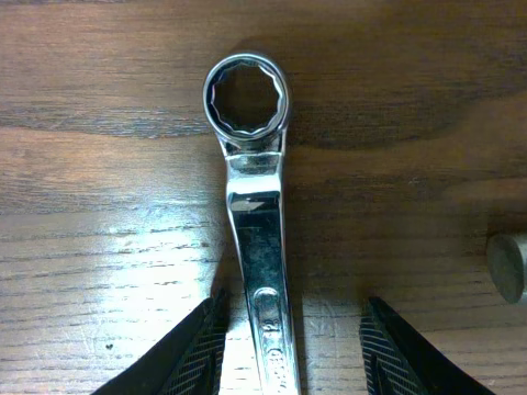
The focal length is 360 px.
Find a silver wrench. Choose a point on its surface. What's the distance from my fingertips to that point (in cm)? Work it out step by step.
Where the fingertips would meet: pixel (290, 326), depth ~ 9.5 cm
Silver wrench: pixel (251, 143), depth ~ 7.6 cm
Forward = object depth - fingertip depth = 7.6 - 9.5 = -1.9 cm
Right of the fingertips ~ -0.8 cm
Down from the fingertips ~ -4.6 cm
Straight-line distance = sqrt(forward**2 + right**2 + down**2) = sqrt((-1.9)**2 + (-0.8)**2 + (-4.6)**2) = 5.0 cm
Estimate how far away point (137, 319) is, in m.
0.099
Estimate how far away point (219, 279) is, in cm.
9.5
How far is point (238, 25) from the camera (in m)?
0.078
